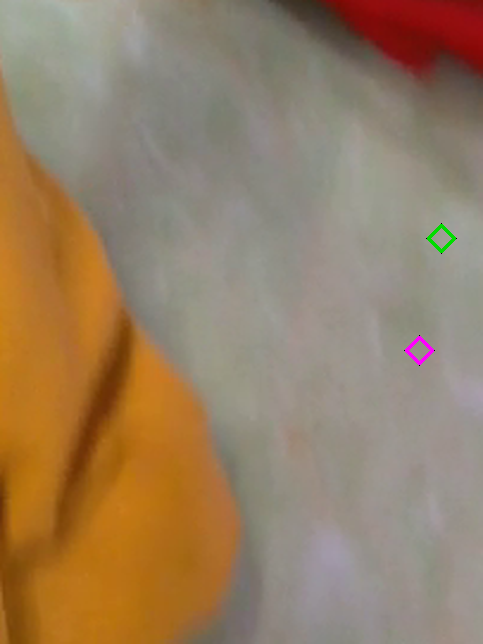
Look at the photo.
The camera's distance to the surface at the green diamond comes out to 40 cm.
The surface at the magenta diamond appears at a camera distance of 37 cm.
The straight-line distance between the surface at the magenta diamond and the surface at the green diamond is 6 cm.
